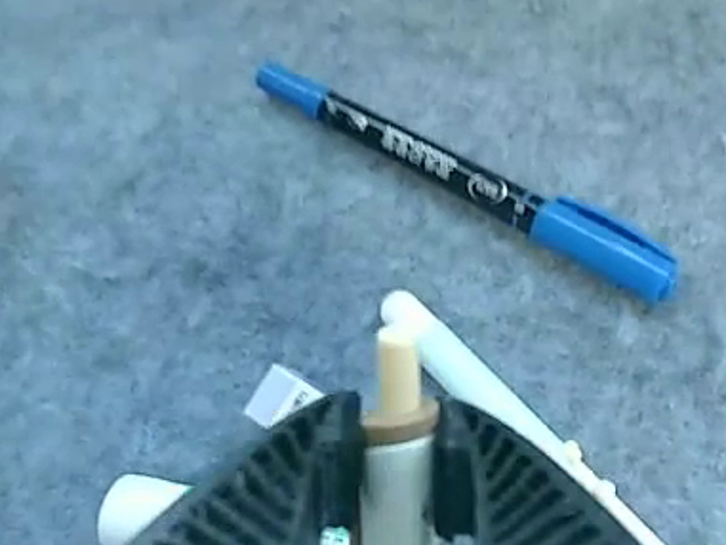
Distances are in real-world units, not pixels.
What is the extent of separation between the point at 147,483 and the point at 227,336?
0.147 ft

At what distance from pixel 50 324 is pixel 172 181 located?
5.5cm

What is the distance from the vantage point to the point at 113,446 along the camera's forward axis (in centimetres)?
24.7

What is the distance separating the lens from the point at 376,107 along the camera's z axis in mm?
264

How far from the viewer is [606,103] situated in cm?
24.5

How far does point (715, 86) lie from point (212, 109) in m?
0.154

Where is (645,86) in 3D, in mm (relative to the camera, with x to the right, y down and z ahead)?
(82, -54, 244)

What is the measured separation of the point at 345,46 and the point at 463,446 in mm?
185

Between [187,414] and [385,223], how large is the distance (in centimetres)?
7.7

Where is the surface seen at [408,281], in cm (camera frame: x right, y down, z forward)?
(1.3, 0.2, 24.2)

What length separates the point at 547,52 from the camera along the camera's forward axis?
0.256 meters

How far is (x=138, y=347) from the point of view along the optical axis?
0.839ft

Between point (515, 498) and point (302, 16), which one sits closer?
point (515, 498)

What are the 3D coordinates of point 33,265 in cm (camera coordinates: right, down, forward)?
(-10.0, -0.2, 27.4)

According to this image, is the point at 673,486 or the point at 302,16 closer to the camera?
the point at 673,486

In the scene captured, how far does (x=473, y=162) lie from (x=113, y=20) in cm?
14.0

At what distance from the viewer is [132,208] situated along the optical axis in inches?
10.70

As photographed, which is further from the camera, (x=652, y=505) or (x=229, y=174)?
(x=229, y=174)

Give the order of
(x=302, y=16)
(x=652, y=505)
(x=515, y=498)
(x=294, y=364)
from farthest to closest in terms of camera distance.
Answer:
(x=302, y=16), (x=294, y=364), (x=652, y=505), (x=515, y=498)

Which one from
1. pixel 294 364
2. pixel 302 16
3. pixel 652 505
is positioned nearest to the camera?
pixel 652 505

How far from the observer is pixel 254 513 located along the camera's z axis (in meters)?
0.102

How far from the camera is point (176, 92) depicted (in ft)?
0.928

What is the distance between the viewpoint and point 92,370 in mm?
257
